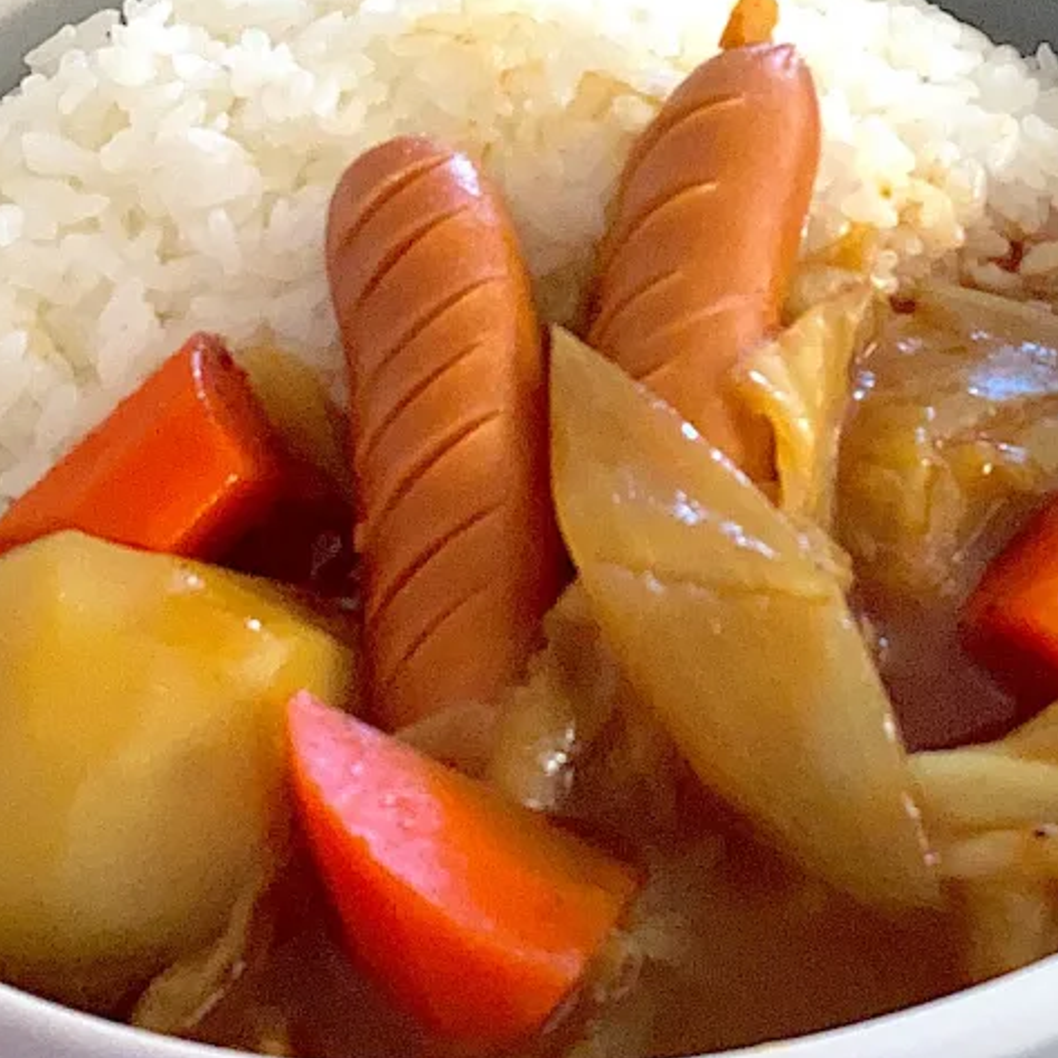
Measure the grilled sausage at <444, 430> to the boiled potato chunk at <92, 761>, straight line.
[a] 6cm [b] 4cm
-> [a] 6cm
Camera distance of the grilled sausage at <444, 430>?
[a] 19cm [b] 138cm [c] 37cm [d] 71cm
-> [c] 37cm
Between the surface at <27, 50> and the orange carrot chunk at <446, 882>, how far is it?
[a] 16cm [b] 8cm [c] 35cm [d] 4cm
-> [a] 16cm
Looking at this photo, what's the depth of the orange carrot chunk at <446, 882>?
[a] 33cm [b] 22cm
-> [a] 33cm
What is the distance between the camera and the boiled potato chunk at <92, 761>?
[a] 16cm [b] 34cm
-> [b] 34cm
Does the surface at <74, 853> lie farther from the camera than the surface at <27, 50>?
[a] No [b] Yes
-> [a] No
